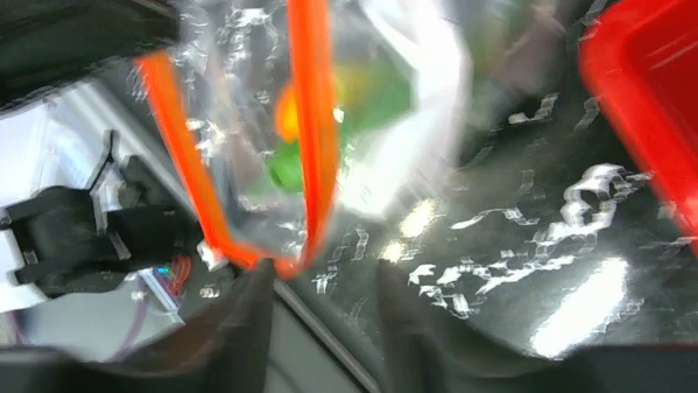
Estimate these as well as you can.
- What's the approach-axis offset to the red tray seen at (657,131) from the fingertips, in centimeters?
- 4.9cm.
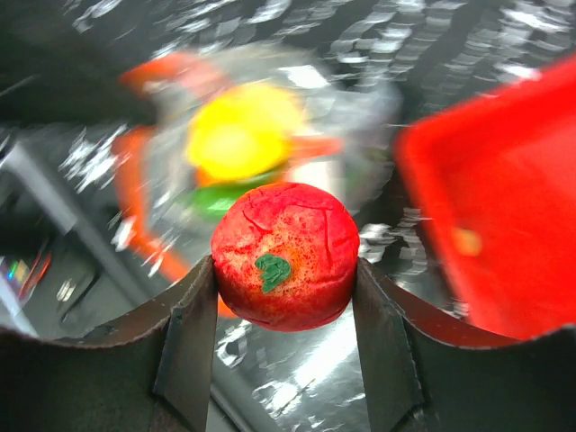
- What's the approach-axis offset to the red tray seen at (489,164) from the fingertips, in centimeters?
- 15.2cm.
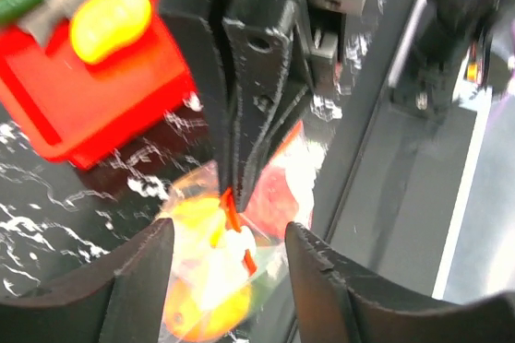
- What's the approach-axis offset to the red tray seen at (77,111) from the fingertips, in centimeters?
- 28.7cm.
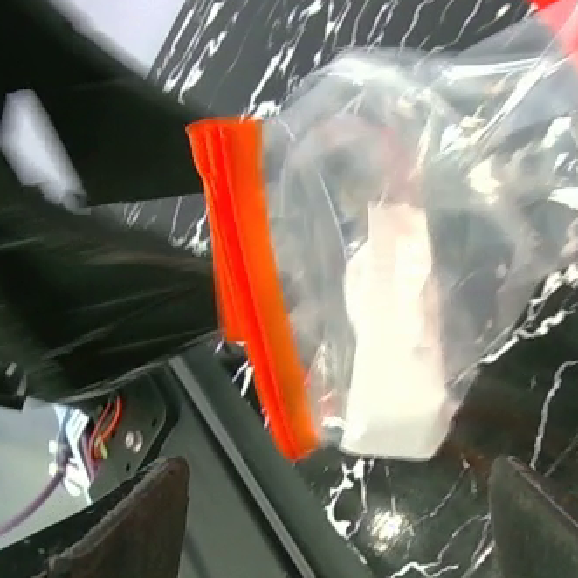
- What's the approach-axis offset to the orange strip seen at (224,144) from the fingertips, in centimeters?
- 6.4cm.
